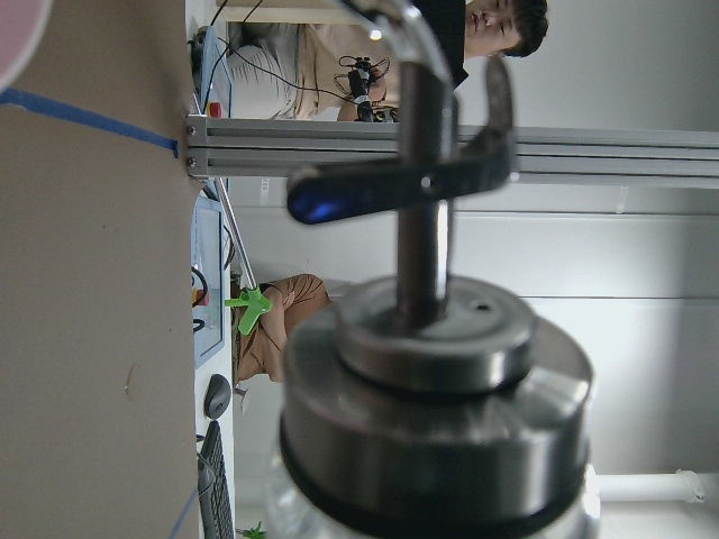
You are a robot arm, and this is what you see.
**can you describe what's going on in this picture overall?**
the view is turned sideways, with a shiny metal bottle top with a spout and a dark lever up close. behind it there's a brown tabletop with strips of blue tape, a keyboard and mouse, and a couple of people in a white-walled room.

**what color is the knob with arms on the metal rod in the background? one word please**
green

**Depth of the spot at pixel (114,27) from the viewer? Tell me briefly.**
Somewhere near 15.1 in.

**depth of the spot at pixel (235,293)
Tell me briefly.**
About 51.9 in.

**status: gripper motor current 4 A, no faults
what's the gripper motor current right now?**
the gripper motor current is 4 A.

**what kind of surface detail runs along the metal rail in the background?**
long parallel grooves

